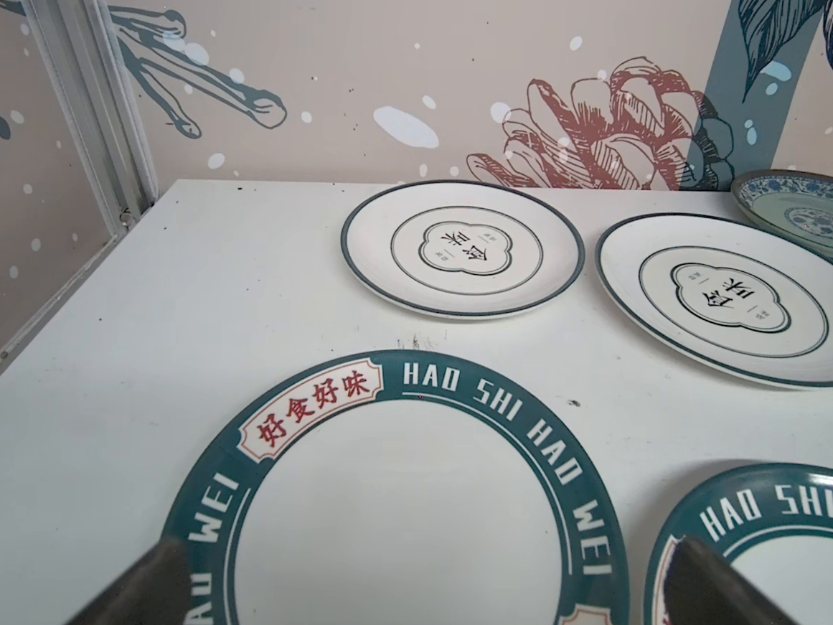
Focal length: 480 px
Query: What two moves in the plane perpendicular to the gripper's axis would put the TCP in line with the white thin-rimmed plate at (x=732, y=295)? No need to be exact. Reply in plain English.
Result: Move the gripper 22cm right and 7cm down.
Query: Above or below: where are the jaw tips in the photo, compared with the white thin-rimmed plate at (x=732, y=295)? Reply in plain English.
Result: The jaw tips appear below the white thin-rimmed plate at (x=732, y=295) in the photo.
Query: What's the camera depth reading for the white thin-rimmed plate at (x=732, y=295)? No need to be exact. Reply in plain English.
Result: That's 34cm.
